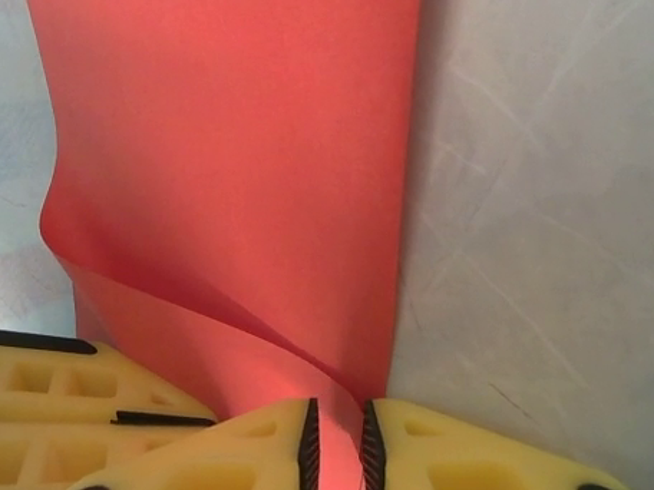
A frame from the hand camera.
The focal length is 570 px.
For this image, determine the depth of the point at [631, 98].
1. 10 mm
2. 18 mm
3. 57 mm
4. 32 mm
3. 57 mm
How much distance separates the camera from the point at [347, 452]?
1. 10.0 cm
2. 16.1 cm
1. 10.0 cm
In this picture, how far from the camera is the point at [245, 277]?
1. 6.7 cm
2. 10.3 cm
2. 10.3 cm
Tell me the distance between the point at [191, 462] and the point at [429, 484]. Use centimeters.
2.9 cm
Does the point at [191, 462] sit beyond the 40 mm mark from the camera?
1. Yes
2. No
1. Yes
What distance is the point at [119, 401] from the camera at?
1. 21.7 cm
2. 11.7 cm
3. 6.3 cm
2. 11.7 cm
